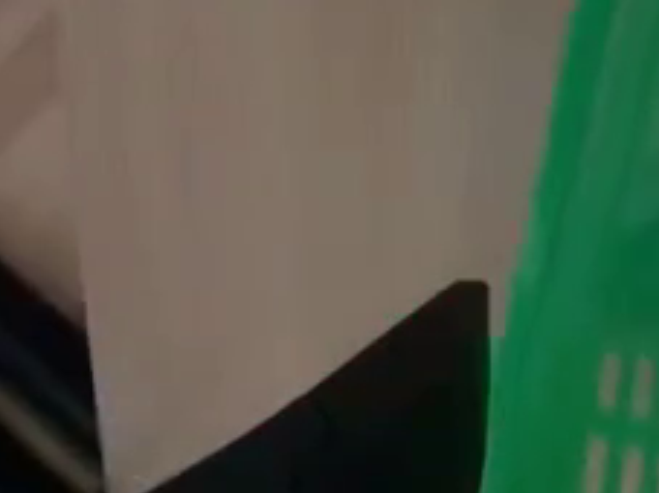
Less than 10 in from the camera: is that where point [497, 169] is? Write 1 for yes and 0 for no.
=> 1
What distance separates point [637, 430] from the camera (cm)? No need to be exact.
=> 22 cm
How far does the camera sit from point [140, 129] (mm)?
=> 226 mm
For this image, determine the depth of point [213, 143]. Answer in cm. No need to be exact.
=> 22 cm
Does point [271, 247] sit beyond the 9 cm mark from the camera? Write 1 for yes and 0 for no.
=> 1
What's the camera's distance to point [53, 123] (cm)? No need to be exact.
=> 28 cm
